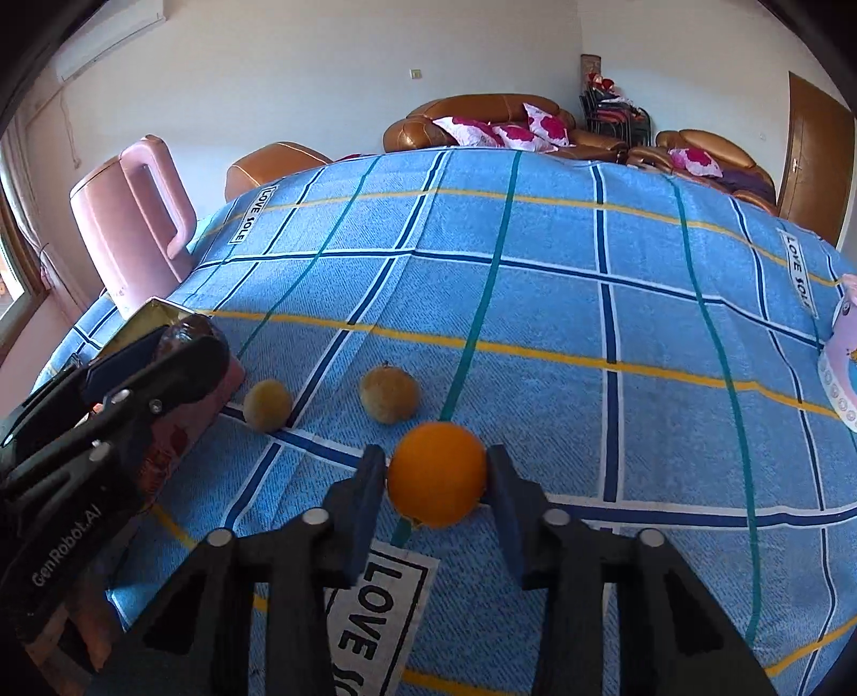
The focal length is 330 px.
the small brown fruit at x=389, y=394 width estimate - 2.8 cm.
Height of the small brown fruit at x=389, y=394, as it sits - 1.9 cm.
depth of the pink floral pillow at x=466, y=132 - 172.2 cm.
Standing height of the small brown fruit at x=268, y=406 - 1.8 cm.
